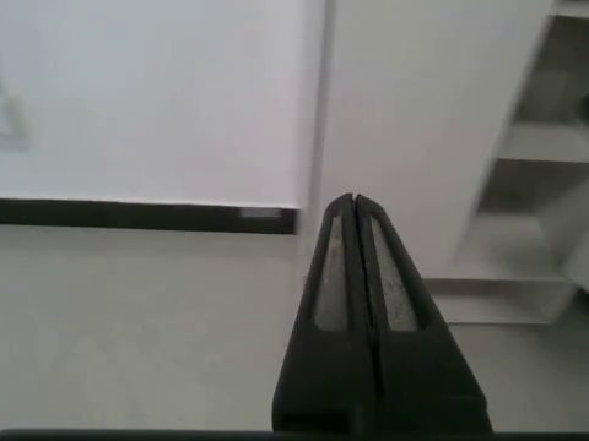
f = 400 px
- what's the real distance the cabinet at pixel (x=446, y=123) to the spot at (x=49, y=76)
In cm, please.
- approx 73.9 cm
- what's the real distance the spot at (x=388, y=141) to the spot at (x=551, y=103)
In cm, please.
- approx 48.0 cm
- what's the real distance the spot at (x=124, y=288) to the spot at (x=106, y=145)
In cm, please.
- approx 30.8 cm
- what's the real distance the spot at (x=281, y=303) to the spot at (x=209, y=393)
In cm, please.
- approx 23.3 cm
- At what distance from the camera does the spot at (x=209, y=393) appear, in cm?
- I'd estimate 69.3 cm.
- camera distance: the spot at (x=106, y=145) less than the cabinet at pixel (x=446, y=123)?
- No.
